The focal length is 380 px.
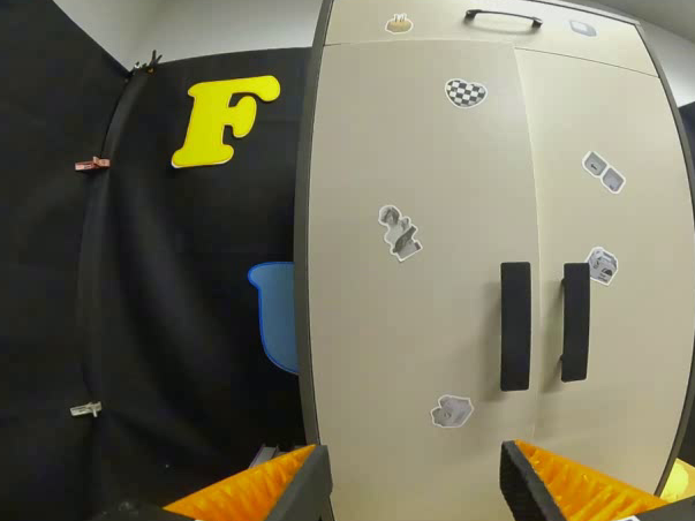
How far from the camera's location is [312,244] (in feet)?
1.282

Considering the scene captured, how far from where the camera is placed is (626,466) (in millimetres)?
297

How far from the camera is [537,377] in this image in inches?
12.93

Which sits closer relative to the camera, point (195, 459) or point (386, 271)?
point (386, 271)

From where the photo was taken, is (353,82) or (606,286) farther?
(353,82)

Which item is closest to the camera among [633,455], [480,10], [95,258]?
[633,455]

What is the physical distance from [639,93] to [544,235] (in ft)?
0.988

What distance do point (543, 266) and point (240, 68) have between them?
1.069m

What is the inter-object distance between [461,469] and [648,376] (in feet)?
0.847

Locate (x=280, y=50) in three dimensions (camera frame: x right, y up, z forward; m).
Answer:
(-0.241, 0.746, 0.976)

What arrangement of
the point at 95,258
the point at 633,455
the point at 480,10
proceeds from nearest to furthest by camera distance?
the point at 633,455 < the point at 480,10 < the point at 95,258

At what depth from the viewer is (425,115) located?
37.6cm

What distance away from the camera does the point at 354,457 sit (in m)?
0.355

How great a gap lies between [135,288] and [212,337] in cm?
25.7

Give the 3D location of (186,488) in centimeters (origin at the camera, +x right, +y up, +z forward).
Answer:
(-52.7, -74.9, 83.1)

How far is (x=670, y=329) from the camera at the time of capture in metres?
0.311

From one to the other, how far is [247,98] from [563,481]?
1.115 m

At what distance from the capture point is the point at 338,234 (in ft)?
1.256

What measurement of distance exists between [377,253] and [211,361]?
2.300 ft

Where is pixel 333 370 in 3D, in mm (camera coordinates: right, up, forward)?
(-17, -130, 370)

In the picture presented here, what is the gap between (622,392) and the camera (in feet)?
1.022

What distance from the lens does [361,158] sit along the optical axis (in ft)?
1.264

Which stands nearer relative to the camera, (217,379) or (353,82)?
(353,82)
